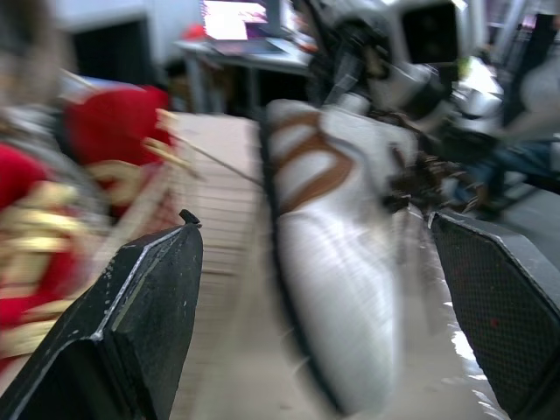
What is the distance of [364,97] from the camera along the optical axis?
0.766ft

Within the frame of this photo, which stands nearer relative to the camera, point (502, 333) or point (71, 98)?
point (502, 333)

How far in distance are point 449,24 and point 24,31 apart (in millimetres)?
256

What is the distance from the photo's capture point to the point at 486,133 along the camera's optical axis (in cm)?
30.5

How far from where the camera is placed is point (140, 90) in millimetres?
226

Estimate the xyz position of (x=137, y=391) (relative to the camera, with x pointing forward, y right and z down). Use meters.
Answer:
(0.061, -0.027, 0.033)

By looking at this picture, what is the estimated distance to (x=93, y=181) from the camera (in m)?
0.222

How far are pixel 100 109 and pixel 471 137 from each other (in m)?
0.289

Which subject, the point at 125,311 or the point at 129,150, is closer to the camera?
the point at 125,311

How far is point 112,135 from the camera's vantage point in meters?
0.217

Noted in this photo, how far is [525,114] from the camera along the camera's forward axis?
1.029ft

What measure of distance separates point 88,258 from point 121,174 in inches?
3.86

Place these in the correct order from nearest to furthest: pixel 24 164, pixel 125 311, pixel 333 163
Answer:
pixel 125 311, pixel 24 164, pixel 333 163

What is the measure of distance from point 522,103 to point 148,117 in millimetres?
318

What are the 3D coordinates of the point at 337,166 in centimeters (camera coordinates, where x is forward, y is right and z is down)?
(17.4, 2.6, -2.0)

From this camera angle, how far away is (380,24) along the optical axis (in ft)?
0.740

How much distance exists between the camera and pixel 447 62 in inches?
8.91

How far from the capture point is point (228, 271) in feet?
1.180

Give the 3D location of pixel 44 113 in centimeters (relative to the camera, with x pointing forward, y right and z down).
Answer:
(20.5, -14.6, -5.5)

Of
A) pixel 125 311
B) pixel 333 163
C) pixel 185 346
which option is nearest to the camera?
pixel 125 311

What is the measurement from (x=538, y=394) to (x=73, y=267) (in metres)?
0.149

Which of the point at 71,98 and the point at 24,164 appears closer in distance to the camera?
the point at 24,164

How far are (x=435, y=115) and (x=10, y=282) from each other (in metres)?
0.278
